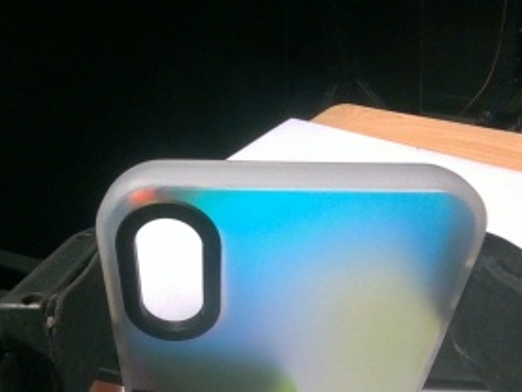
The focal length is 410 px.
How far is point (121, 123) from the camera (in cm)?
103.0
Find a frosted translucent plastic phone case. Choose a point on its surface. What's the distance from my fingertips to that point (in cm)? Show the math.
Where the fingertips would meet: at (270, 249), depth ≈ 11.2 cm
Frosted translucent plastic phone case: at (340, 242), depth ≈ 7.2 cm
Forward = object depth - fingertip depth = 7.2 - 11.2 = -4.0 cm
Right of the fingertips ≈ 0.9 cm
Down from the fingertips ≈ -0.4 cm
Distance = sqrt(forward^2 + right^2 + down^2) = sqrt((-4.0)^2 + 0.9^2 + (-0.4)^2) = 4.1 cm
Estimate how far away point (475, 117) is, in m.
1.488
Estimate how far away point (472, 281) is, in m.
0.078
